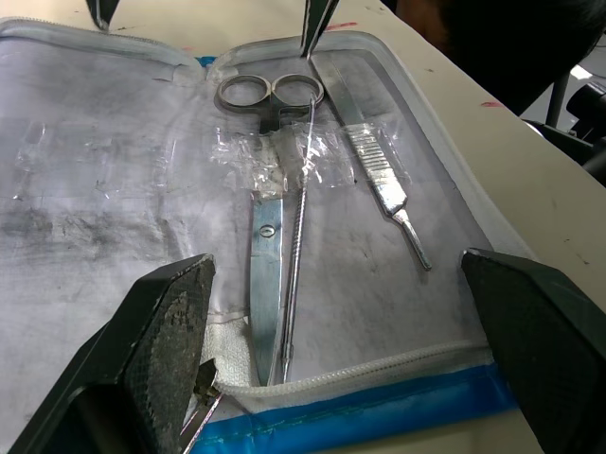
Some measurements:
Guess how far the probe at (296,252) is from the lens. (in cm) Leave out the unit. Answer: 10.2
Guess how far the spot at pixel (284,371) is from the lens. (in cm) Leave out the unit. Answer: 8.3
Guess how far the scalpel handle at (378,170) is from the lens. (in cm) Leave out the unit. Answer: 12.3
